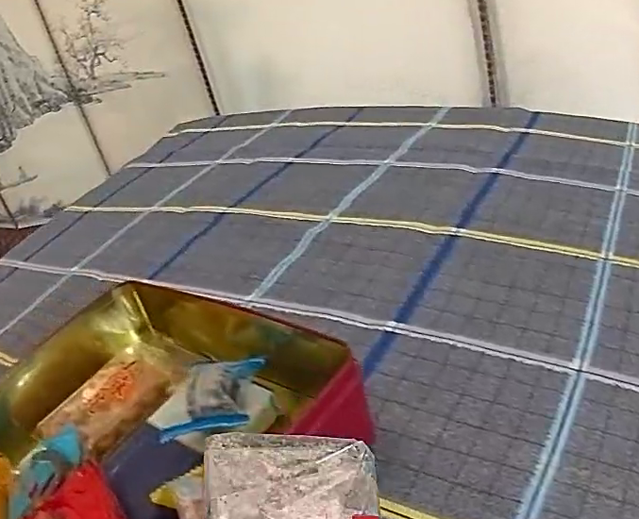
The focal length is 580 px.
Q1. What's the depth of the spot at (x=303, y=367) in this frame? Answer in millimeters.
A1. 270 mm

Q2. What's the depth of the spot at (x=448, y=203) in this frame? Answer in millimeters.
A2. 439 mm

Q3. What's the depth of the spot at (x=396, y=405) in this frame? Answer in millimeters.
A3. 271 mm

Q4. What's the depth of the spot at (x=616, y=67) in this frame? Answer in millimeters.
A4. 646 mm

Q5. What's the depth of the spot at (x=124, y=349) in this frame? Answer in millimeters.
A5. 337 mm

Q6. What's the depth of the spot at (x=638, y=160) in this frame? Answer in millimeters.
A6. 459 mm

